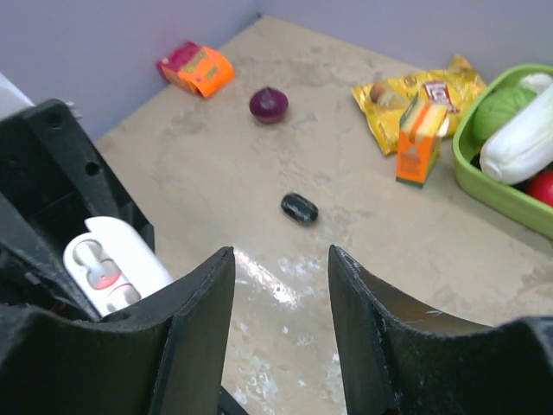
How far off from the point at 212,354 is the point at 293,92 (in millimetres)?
698

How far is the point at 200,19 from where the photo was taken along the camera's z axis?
32.47 inches

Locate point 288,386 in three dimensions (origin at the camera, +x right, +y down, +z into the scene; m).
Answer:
(0.006, 0.223, 0.436)

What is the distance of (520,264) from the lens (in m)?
0.48

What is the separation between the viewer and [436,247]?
0.51 m

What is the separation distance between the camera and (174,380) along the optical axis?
6.8 centimetres

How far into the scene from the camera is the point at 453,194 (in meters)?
0.55

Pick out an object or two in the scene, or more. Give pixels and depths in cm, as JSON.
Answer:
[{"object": "desk", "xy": [389, 243], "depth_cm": 52.1}]

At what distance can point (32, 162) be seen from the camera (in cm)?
19.4

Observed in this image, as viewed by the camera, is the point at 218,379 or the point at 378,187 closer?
the point at 218,379

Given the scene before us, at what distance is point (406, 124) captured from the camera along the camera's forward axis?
0.49 m

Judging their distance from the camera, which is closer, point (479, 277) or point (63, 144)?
point (63, 144)

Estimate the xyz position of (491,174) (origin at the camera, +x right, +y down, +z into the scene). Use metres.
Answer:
(0.282, -0.052, 0.457)

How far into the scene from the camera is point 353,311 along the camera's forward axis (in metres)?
0.09

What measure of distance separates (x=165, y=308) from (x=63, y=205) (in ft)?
0.56

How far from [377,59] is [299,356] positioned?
640 mm

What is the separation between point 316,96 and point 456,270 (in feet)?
1.44

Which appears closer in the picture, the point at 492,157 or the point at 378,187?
the point at 492,157
